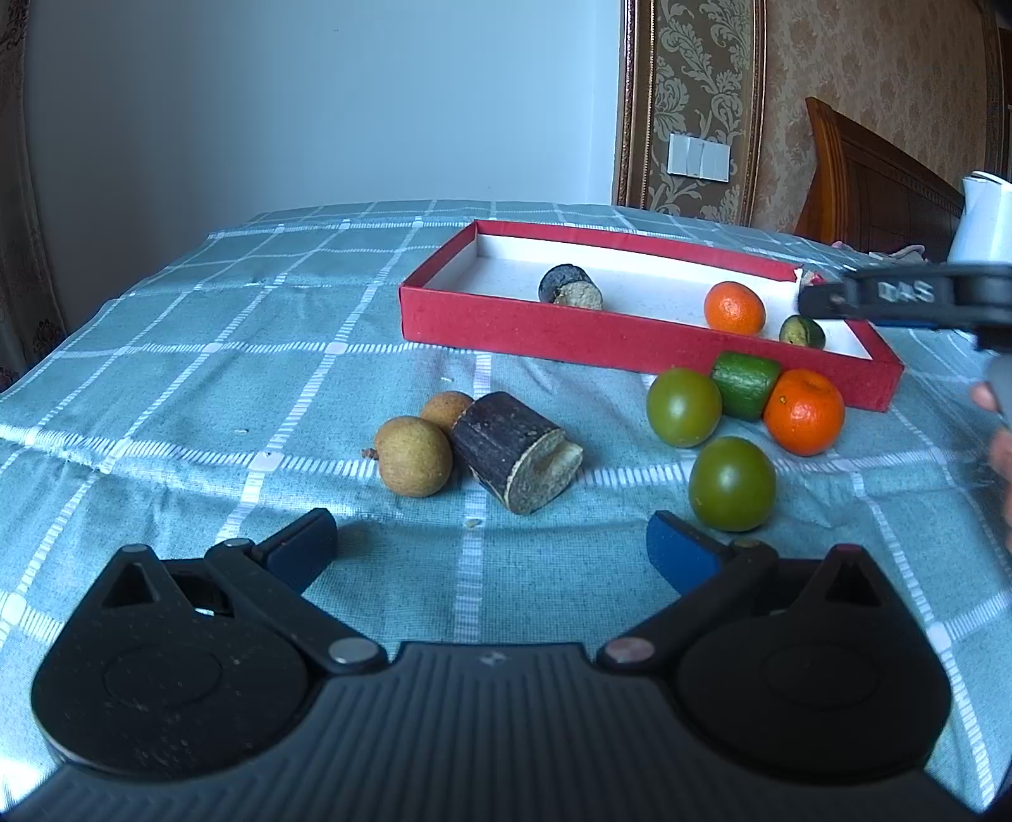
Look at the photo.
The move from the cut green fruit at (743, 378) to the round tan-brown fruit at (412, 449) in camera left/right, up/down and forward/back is 14.9 centimeters left, 2.7 centimeters down and 4.6 centimeters back.
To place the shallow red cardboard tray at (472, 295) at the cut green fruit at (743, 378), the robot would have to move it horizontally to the right in the image.
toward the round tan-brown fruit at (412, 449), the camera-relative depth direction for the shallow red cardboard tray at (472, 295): closer
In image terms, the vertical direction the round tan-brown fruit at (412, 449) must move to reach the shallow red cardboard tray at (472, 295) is up.
